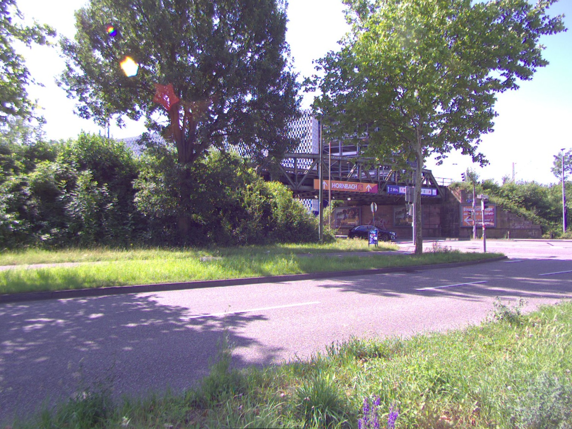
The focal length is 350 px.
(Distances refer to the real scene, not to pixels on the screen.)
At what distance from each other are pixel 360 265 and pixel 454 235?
31.3 m

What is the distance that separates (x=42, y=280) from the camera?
25.6 feet

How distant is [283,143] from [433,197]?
35.5 metres

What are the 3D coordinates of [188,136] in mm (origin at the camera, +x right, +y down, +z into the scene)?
(-5860, -4475, 20778)

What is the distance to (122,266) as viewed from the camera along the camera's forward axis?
9496mm

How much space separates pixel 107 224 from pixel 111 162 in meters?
5.48

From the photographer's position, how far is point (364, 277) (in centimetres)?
1062

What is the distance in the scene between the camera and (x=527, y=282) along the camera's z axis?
372 inches

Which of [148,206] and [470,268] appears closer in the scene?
[470,268]

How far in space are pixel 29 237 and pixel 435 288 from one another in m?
18.5

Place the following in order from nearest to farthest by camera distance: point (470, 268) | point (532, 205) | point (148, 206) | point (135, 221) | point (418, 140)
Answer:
point (470, 268), point (418, 140), point (148, 206), point (135, 221), point (532, 205)

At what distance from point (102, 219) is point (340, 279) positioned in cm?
1519

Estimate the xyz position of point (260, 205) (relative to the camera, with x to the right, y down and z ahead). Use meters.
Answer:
(-1.85, -0.62, 25.31)

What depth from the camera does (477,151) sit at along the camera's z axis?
18.5 metres

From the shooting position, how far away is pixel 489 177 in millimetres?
52202

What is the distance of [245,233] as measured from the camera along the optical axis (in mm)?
22464

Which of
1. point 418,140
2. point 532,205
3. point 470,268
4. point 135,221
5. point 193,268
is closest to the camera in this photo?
point 193,268

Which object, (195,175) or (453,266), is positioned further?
(195,175)

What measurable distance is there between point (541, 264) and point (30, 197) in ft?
79.4

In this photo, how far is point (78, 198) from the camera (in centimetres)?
1916

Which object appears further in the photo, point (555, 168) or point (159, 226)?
point (555, 168)

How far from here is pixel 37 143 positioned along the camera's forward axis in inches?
901

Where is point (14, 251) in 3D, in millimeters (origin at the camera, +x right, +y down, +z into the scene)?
(-12071, 1568, 15020)
